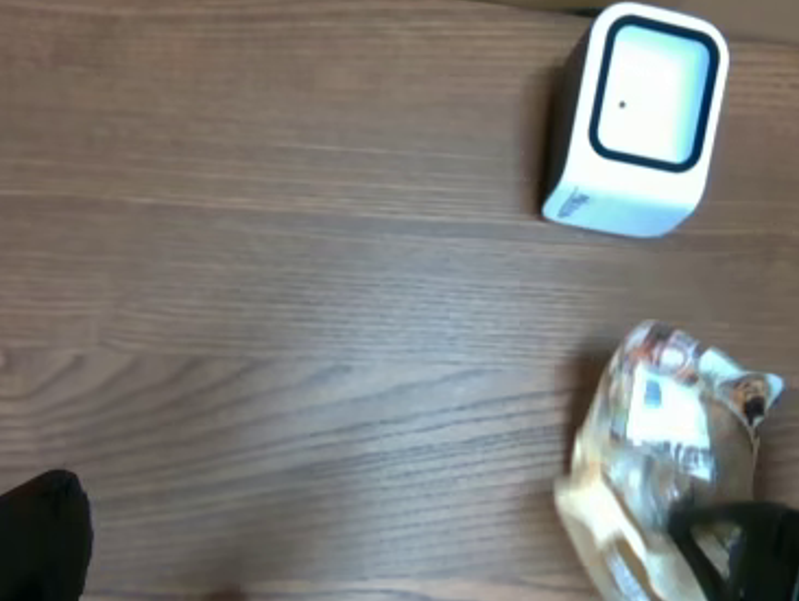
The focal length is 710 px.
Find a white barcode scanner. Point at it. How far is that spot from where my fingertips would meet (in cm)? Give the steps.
Where the fingertips would meet: pixel (445, 513), depth ~ 9.5 cm
White barcode scanner: pixel (640, 86), depth ~ 41.6 cm
Forward = object depth - fingertip depth = 41.6 - 9.5 = 32.1 cm
Right of the fingertips ~ 11.1 cm
Down from the fingertips ~ -13.7 cm
Straight-line distance = sqrt(forward**2 + right**2 + down**2) = sqrt(32.1**2 + 11.1**2 + (-13.7)**2) = 36.6 cm
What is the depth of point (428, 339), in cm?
43.3
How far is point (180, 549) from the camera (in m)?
0.377
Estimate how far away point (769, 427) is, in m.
0.466
